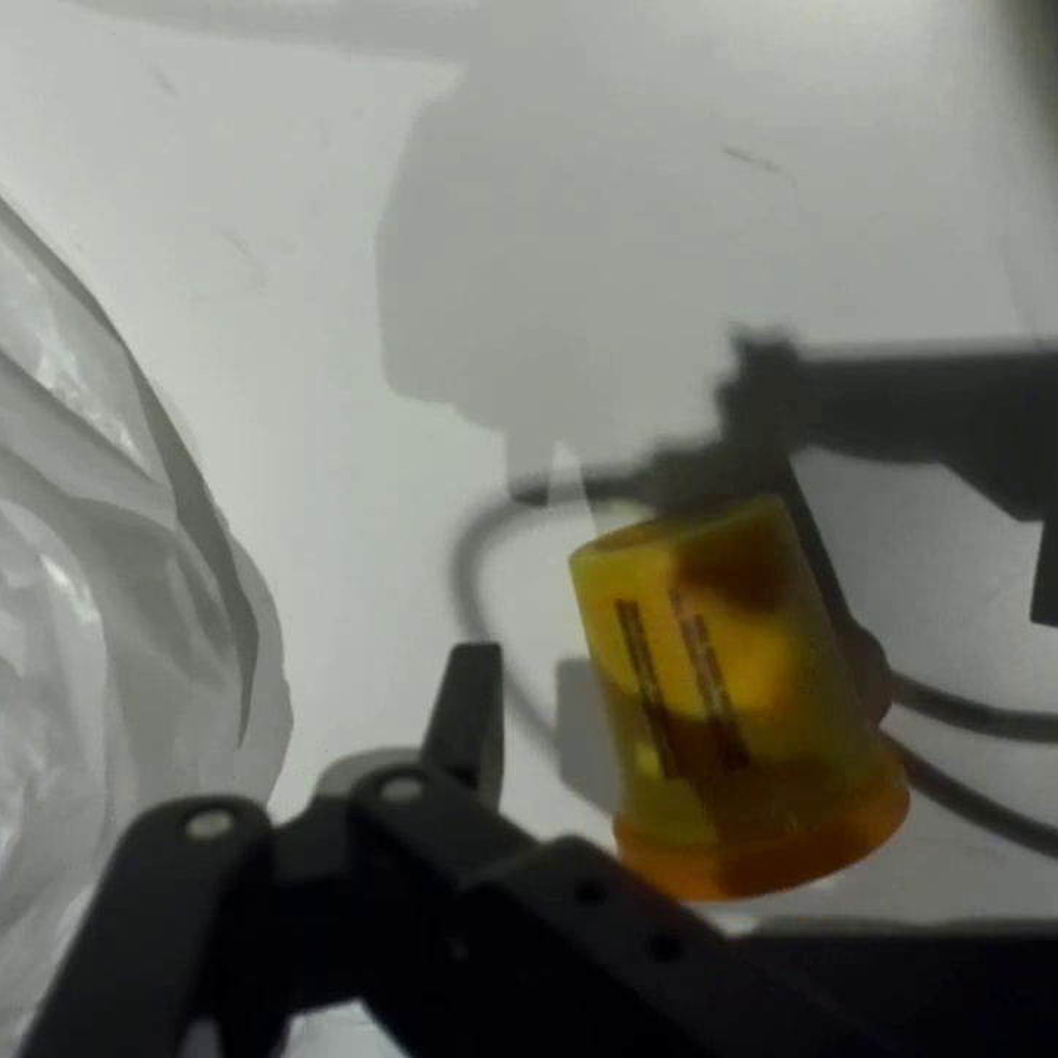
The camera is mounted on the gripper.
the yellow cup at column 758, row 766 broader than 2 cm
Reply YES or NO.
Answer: YES.
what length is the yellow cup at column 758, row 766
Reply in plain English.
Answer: Probably 5.7 cm.
